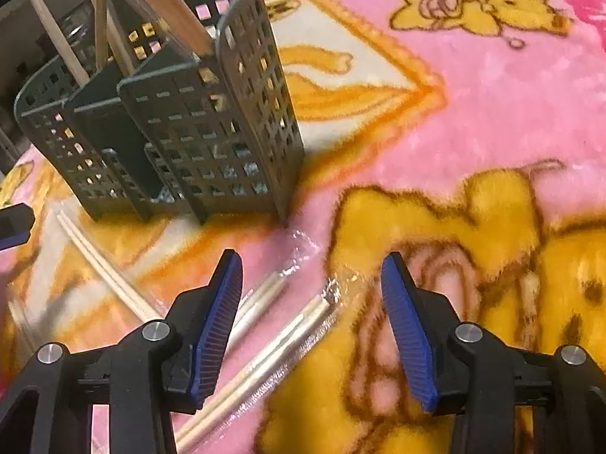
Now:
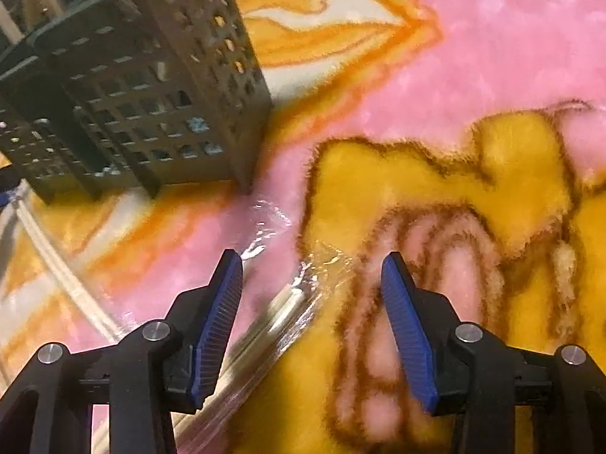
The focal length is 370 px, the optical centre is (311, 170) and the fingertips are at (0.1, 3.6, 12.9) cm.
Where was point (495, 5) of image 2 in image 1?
[494, 73]
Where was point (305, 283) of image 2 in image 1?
[330, 295]
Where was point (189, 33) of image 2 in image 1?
[252, 98]
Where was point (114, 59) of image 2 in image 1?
[190, 112]
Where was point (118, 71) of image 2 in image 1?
[191, 121]
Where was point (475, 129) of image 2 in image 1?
[466, 183]
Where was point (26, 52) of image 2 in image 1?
[108, 93]
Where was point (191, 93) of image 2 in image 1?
[251, 145]
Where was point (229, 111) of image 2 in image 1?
[275, 159]
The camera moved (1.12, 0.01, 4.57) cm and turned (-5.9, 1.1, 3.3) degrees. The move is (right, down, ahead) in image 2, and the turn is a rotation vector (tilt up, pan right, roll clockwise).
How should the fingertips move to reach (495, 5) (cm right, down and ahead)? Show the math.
Same point in image 1: (494, 73)
Lens distortion: too large to triangulate
Depth ≈ 21.9 cm
Right of the camera ≈ 13.0 cm
Down from the camera ≈ -11.7 cm
Offset = (right, down, depth) - fingertips = (13.0, -11.7, 21.9) - (0.1, 3.6, 12.9) = (12.9, -15.3, 9.0) cm
Between the fingers? no
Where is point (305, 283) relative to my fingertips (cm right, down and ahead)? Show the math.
Same point in image 1: (330, 295)
Lens distortion: too large to triangulate
Depth ≈ 13.7 cm
Right of the camera = (x - centre x) × depth / focal length = (305 - 311) × 13.7 / 370 = -0.2 cm
Down from the camera = (y - centre y) × depth / focal length = (283 - 170) × 13.7 / 370 = 4.2 cm
Offset = (right, down, depth) - fingertips = (-0.2, 4.2, 13.7) - (0.1, 3.6, 12.9) = (-0.3, 0.6, 0.8) cm
Between the fingers? maybe
